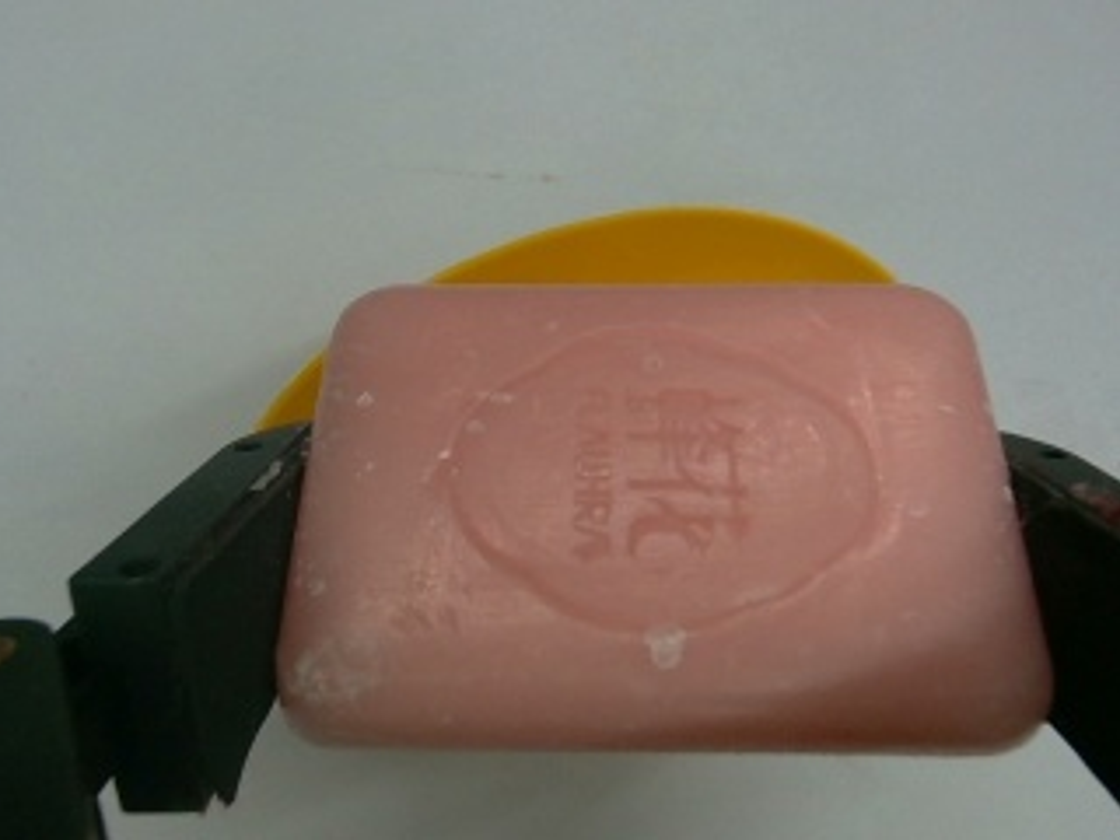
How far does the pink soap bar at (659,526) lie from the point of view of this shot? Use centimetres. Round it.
7 cm.
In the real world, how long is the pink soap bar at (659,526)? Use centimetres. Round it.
7 cm.
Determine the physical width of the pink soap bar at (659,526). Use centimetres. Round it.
5 cm.
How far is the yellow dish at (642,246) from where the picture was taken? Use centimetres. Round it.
14 cm.
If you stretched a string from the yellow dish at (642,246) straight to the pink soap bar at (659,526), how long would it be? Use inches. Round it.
3 in.
